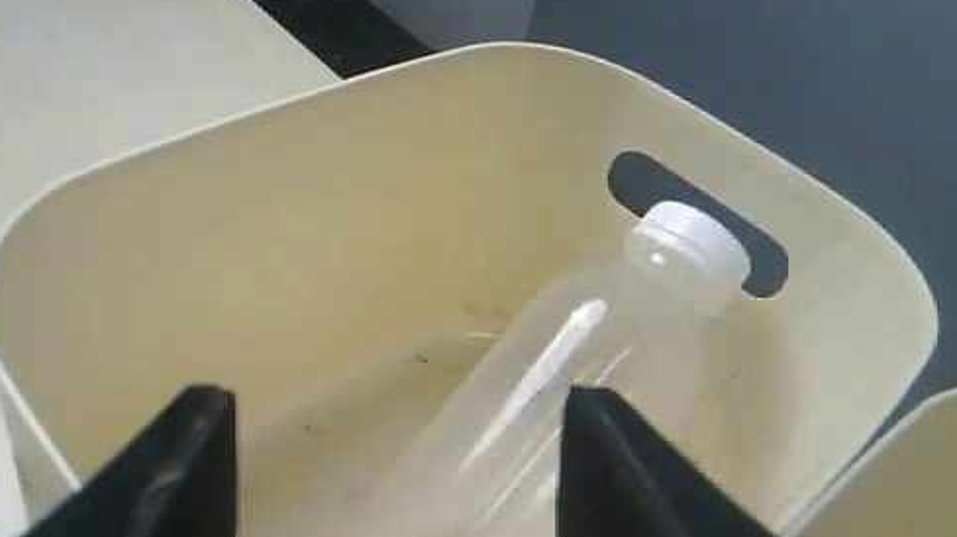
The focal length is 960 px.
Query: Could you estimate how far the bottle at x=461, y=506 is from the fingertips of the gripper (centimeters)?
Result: 23.6 centimeters
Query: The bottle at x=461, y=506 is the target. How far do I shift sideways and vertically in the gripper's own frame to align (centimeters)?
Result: right: 2.1 centimeters and down: 15.0 centimeters
